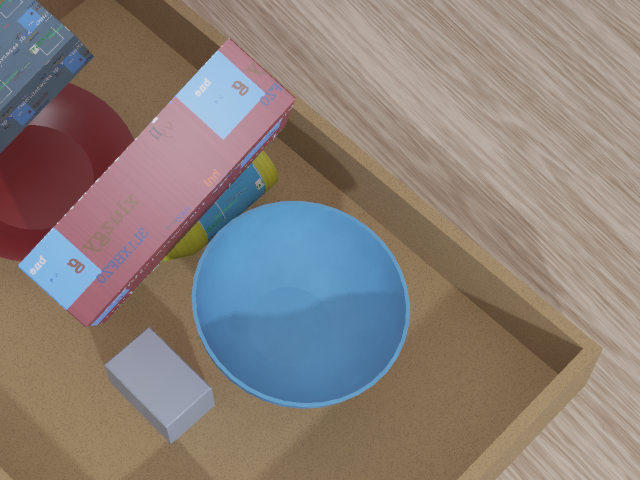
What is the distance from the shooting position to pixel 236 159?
100.3 cm

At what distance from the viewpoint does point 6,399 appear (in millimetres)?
1140

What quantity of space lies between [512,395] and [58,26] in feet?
1.574

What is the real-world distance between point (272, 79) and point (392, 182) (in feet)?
0.611

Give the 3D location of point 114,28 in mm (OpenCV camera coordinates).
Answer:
(-193, -199, 1312)

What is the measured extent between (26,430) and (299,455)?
0.222 m

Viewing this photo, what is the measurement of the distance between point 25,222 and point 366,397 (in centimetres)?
32.9

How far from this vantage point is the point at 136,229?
0.996m

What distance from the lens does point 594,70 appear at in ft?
4.249

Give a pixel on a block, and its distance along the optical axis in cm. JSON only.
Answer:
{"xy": [160, 385], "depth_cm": 110.3}

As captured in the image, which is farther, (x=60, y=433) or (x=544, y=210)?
(x=544, y=210)

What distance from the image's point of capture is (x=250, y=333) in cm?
111.7

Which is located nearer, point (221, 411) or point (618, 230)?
point (221, 411)

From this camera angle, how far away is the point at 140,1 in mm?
1281

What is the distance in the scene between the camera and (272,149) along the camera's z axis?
1.251 metres

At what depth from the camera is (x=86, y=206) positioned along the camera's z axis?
3.260 ft

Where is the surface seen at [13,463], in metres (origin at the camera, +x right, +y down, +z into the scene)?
(-0.245, 0.179, 1.115)

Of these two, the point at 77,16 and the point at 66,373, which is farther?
the point at 77,16
